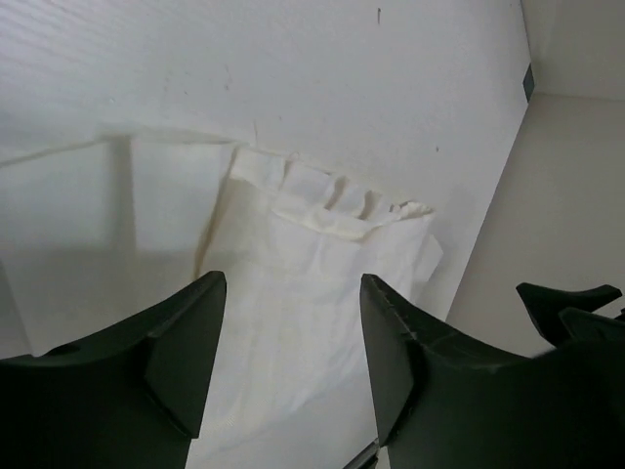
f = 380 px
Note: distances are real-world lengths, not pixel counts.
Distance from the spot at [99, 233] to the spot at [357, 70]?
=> 7.5 inches
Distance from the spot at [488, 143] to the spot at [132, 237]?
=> 22.3 inches
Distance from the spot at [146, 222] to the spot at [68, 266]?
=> 1.4 inches
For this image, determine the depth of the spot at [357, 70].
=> 10.1 inches
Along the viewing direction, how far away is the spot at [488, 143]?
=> 23.0 inches
